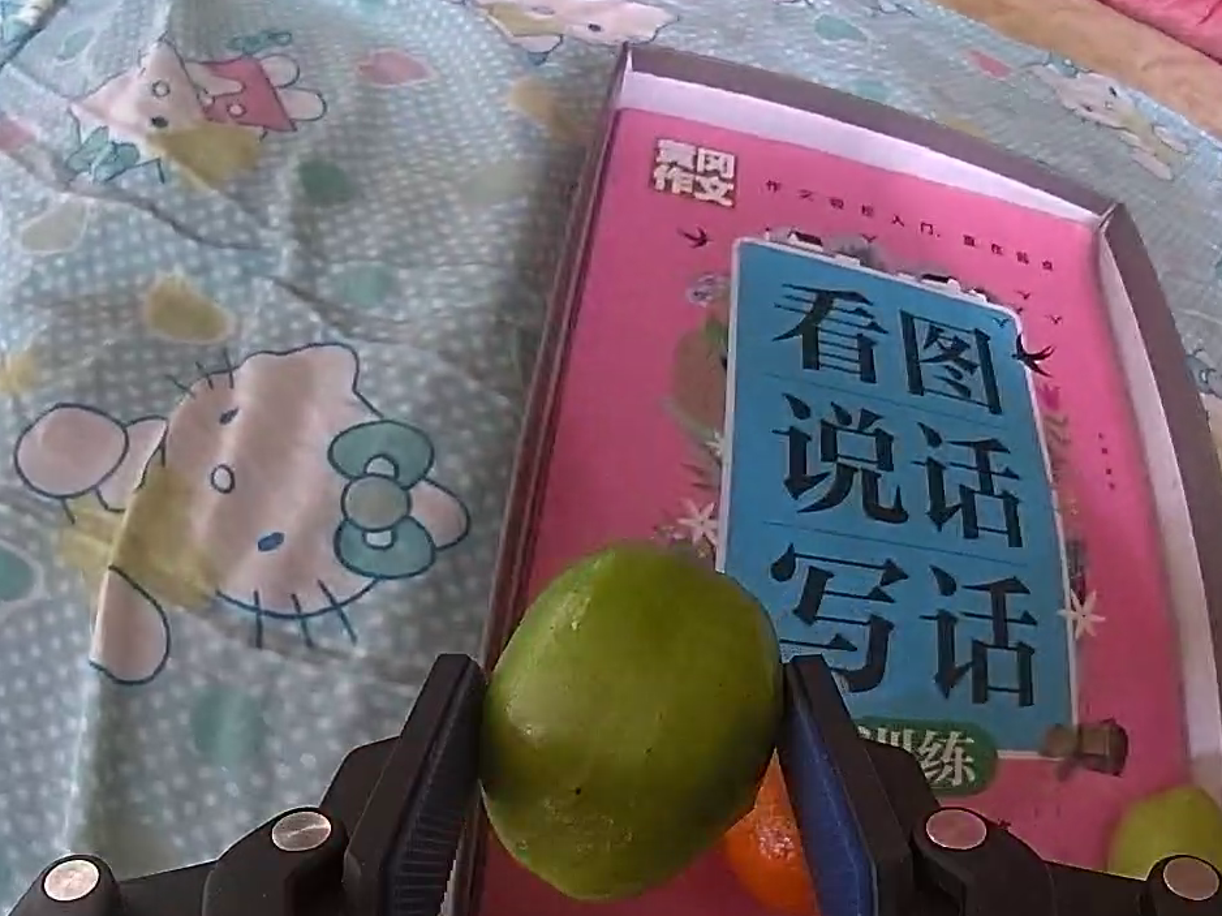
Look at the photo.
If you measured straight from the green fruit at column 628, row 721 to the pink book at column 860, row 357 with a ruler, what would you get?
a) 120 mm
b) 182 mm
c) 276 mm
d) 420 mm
b)

